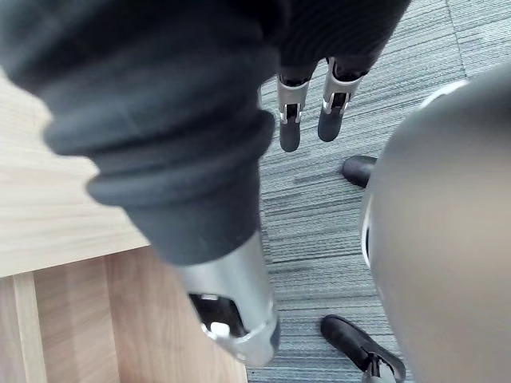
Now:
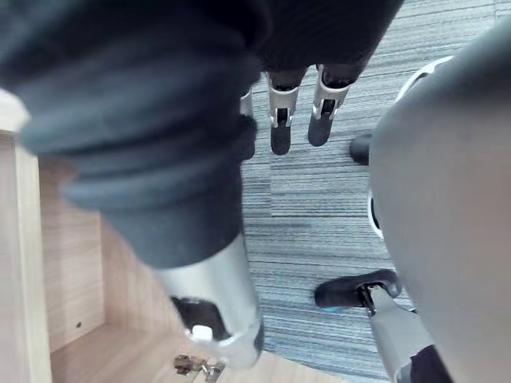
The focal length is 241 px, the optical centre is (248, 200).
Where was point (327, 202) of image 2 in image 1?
[326, 242]
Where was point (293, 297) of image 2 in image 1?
[307, 344]
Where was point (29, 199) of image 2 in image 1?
[29, 327]
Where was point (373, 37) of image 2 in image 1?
on the gripper
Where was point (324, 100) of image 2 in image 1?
moved
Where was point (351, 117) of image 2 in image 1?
[334, 159]
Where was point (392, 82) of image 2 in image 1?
[367, 122]
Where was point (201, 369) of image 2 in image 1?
out of view
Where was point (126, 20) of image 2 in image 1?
on the gripper
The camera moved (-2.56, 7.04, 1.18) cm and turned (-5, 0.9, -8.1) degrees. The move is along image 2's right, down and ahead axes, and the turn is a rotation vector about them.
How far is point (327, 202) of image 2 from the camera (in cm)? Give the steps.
In image 1: (326, 242)
Lens distortion: small
Without the rotation = (326, 242) rotated by (5, -0.9, 8.1) degrees = (316, 231)
Parallax in y = 231 − 202 = 29 px
Pixels from centre = 231 − 200 = 31 px
Depth = (focal length × move down − pixels from centre × move ahead) ÷ parallax = (241 × 7.04 − 31 × 1.18) ÷ 29 = (1696.64 − 36.58) ÷ 29 = 1660.06 ÷ 29 = 57.2 cm
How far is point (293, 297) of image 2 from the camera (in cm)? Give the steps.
In image 1: (307, 344)
Lens distortion: small
Without the rotation = (307, 344) rotated by (5, -0.9, 8.1) degrees = (282, 323)
Parallax in y = 323 − 297 = 26 px
Pixels from centre = 323 − 200 = 123 px
Depth = (focal length × move down − pixels from centre × move ahead) ÷ parallax = (241 × 7.04 − 123 × 1.18) ÷ 26 = (1696.64 − 145.14) ÷ 26 = 1551.5 ÷ 26 = 59.7 cm
